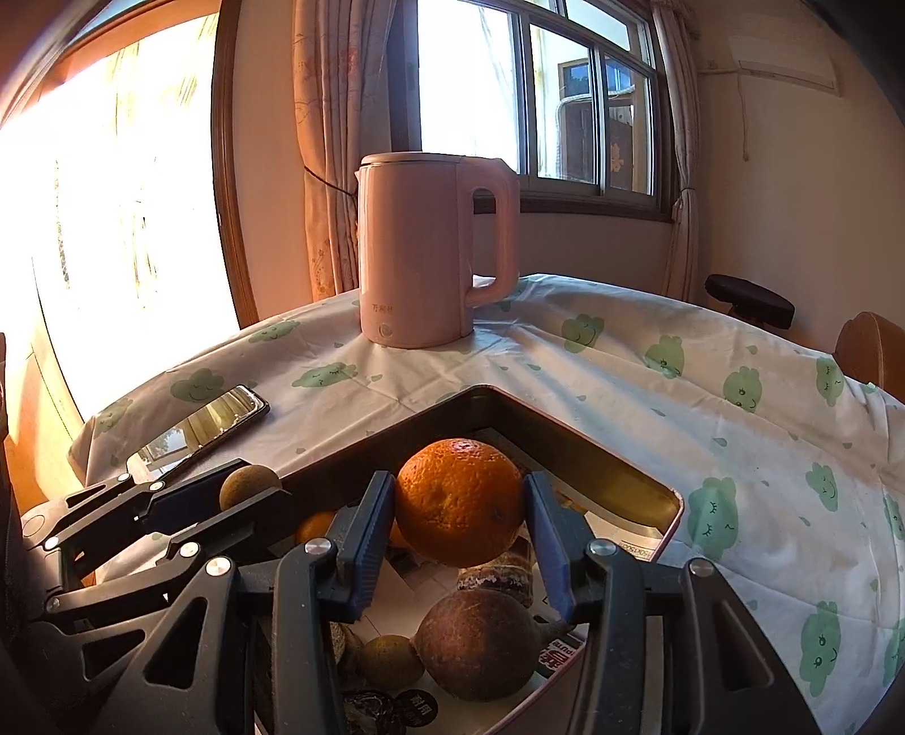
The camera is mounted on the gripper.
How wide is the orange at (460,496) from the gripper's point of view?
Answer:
About 0.042 m.
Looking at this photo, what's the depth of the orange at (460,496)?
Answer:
The camera is 0.102 m from the orange at (460,496).
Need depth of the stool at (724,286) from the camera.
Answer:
That's 1.435 m.
